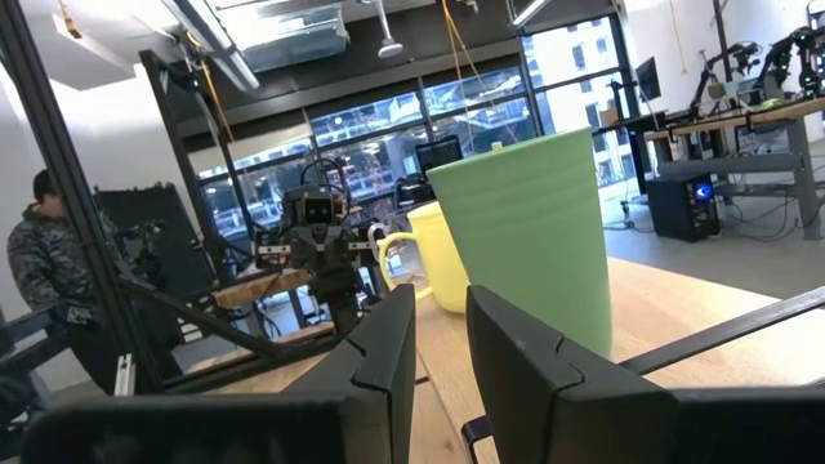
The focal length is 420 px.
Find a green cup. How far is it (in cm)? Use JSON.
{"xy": [517, 193], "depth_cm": 18.3}
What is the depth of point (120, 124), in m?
3.608
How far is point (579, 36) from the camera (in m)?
4.628
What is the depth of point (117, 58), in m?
3.606
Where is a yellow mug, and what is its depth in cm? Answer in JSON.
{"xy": [445, 272], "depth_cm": 33.2}
